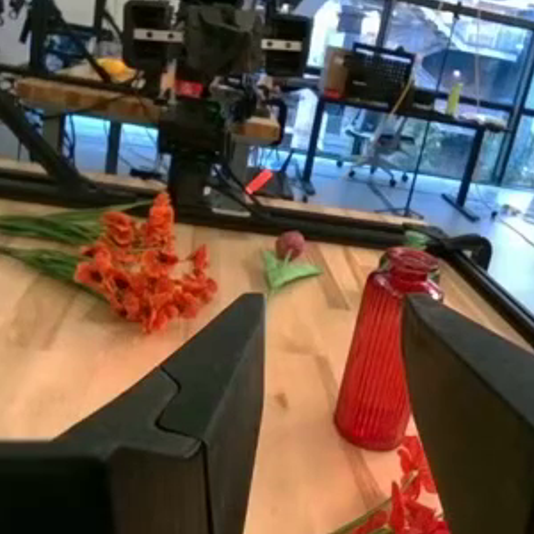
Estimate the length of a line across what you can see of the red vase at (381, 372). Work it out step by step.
Real size ≈ 13.7 cm
Opposite edges: (361, 445), (415, 249)
Apparent size = √((415 − 361)² + (445 − 249)²) = 203 px
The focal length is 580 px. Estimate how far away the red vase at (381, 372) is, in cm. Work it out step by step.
Depth = focal length × real size / apparent size = 580 × 13.7 / 203 = 39.1 cm
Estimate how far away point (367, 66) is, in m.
4.060
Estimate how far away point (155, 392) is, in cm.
6.7
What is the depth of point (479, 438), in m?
0.075
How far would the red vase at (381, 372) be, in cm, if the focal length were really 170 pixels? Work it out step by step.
Depth = focal length × real size / apparent size = 170 × 13.7 / 203 = 11.5 cm
